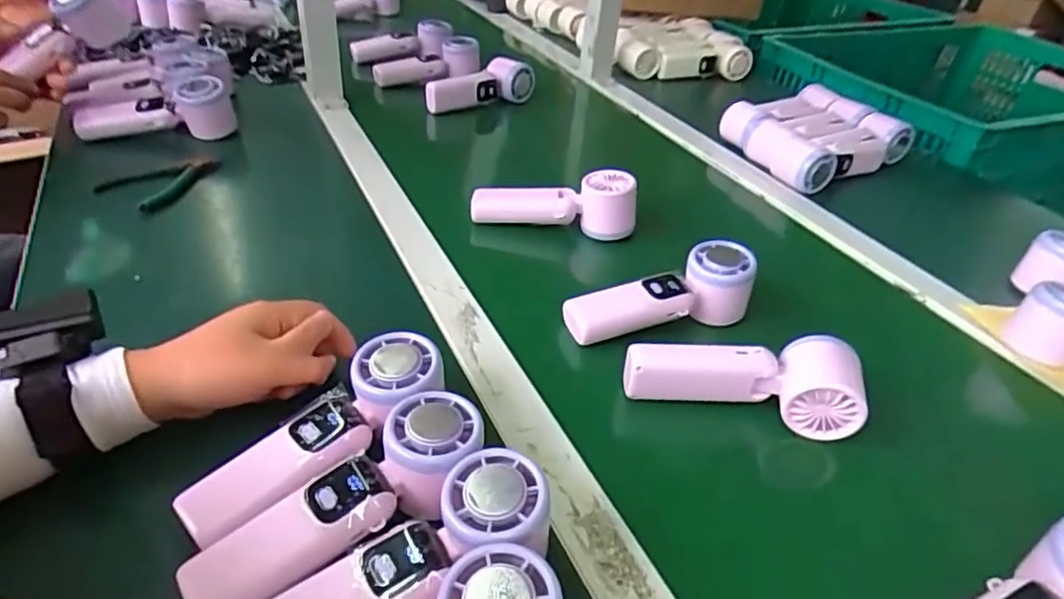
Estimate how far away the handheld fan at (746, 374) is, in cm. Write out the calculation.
Endpoints: (624, 388), (865, 388)
Actual size ~ 17.7 cm
Size in pixels = 865 - 624 = 241 px
Focal length ~ 630 px
Distance = focal length * actual size / size in pixels = 630 * 17.7 / 241 = 46.3 cm
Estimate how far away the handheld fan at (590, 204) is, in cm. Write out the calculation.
Endpoints: (470, 204), (636, 204)
Actual size ~ 17.4 cm
Size in pixels = 636 - 470 = 166 px
Distance = focal length * actual size / size in pixels = 630 * 17.4 / 166 = 66.0 cm
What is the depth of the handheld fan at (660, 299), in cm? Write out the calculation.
Endpoints: (562, 304), (755, 278)
Actual size ~ 16.5 cm
Size in pixels = sqrt((755 - 562)**2 + (304 - 278)**2) = 195 px
Distance = focal length * actual size / size in pixels = 630 * 16.5 / 195 = 53.3 cm
